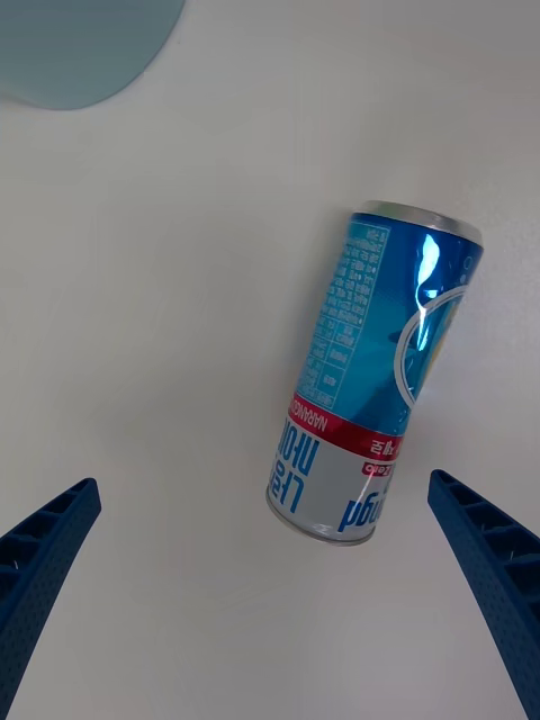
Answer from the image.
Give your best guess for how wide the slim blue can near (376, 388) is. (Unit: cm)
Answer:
roughly 4.5 centimeters
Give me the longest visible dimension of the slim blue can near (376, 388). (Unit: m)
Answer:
roughly 0.130 meters
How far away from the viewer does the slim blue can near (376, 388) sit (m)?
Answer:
roughly 0.163 meters
